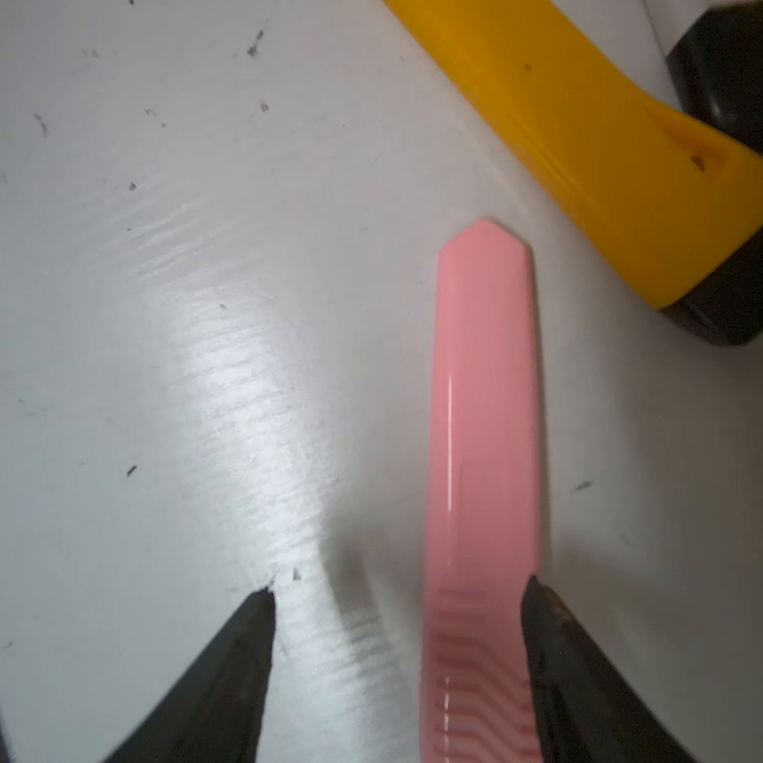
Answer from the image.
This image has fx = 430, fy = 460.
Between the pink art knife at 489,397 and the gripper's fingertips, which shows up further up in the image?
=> The pink art knife at 489,397.
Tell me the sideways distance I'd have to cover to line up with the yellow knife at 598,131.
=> Right by 4.7 cm.
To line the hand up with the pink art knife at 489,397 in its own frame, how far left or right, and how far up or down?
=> Right by 2.5 cm, up by 3.4 cm.
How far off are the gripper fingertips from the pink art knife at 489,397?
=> 5.4 cm.
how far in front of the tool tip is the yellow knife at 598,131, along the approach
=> 5.0 cm.
